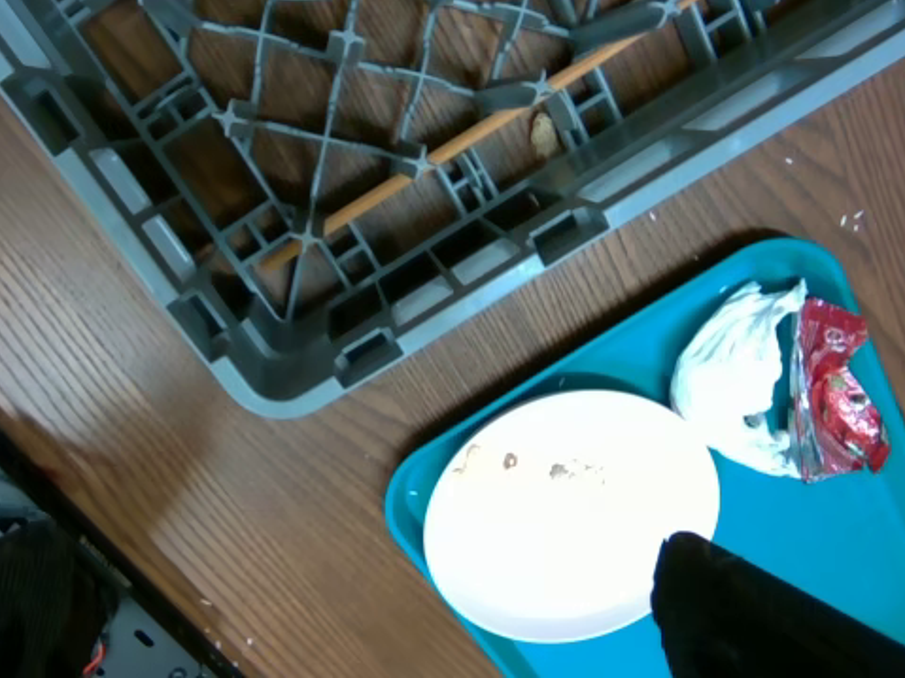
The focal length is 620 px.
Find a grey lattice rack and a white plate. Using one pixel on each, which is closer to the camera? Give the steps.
Grey lattice rack: at (290, 355), depth ~ 29.4 cm
White plate: at (579, 478), depth ~ 38.9 cm
Depths: 29.4 < 38.9
Answer: grey lattice rack
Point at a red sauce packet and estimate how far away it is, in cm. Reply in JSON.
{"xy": [839, 439], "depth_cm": 37.7}
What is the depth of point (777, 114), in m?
0.230
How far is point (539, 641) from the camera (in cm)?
41.1
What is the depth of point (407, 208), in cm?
32.5
